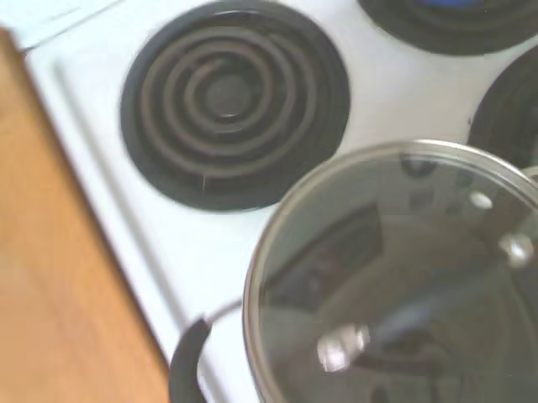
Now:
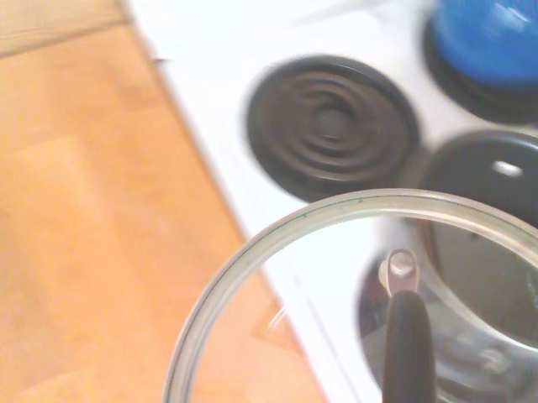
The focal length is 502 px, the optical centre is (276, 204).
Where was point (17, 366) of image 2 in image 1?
out of view
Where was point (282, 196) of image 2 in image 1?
[172, 203]
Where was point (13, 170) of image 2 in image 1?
out of view
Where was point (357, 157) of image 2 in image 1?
[261, 136]
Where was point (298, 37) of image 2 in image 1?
out of view
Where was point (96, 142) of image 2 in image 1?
out of view
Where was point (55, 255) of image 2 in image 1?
out of view
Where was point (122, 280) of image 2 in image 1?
out of view
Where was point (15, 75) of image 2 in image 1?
out of view
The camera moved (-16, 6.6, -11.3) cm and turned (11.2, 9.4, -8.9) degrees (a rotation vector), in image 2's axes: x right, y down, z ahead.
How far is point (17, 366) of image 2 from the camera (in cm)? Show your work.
Same point in image 1: out of view, so can't triangulate
Estimated depth ≈ 39.2 cm
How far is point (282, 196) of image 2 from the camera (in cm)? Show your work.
Same point in image 1: (172, 203)
Lens distortion: small
With the camera's turn undone = (172, 203) rotated by (-11.2, -9.4, 8.9) degrees = (73, 281)
Shift in x = 73 - 282 = -209 px
Pixels from centre = 73 - 276 = -203 px
Depth = (focal length * move right - pixels from centre * move ahead) / shift = (502 * (-16) - (-203) * (-11.3)) / (-209) = (-8032 - 2293.9) / (-209) = -10325.9 / (-209) = 49.4 cm
